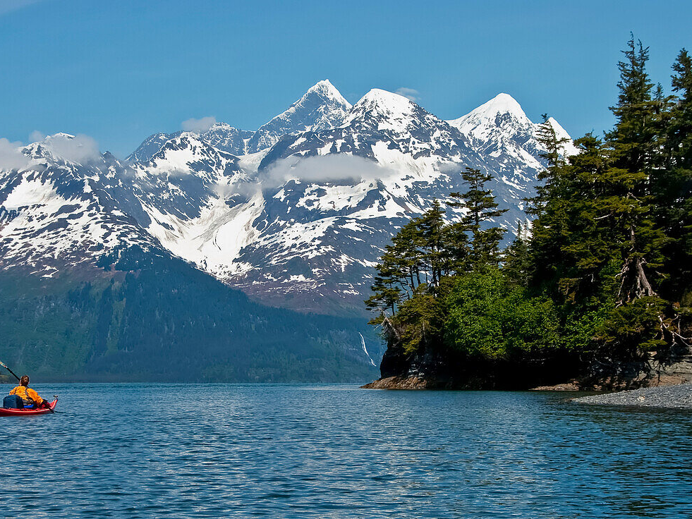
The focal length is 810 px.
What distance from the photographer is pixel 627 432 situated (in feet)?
174

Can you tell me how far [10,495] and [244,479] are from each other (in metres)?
10.1

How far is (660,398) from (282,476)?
50491 mm

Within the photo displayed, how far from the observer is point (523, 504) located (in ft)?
103

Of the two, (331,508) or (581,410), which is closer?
(331,508)

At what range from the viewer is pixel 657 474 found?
37.0 m

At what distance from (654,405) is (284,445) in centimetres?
3948

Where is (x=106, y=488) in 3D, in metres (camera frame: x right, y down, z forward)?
(-10.62, 10.17, 36.01)

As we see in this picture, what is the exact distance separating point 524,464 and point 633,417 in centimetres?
2598

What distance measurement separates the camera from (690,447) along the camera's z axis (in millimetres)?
44618

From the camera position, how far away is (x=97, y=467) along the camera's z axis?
4266 cm

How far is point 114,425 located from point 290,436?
22.6m

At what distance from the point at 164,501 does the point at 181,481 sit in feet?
16.9

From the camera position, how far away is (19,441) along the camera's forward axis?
56801mm

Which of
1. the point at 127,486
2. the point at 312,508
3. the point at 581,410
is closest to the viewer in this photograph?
the point at 312,508

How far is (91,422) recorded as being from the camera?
7728 cm

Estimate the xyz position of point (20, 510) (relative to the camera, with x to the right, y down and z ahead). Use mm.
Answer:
(-12534, 9644, 31135)

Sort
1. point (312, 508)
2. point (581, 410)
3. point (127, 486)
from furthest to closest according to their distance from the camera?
1. point (581, 410)
2. point (127, 486)
3. point (312, 508)

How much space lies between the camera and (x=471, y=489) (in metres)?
34.5

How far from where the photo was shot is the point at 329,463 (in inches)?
1678

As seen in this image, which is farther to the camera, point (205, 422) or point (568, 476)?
point (205, 422)

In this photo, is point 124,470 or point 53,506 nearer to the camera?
point 53,506

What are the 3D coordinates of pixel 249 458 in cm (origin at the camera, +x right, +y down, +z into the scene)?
(-541, 1116, 4552)
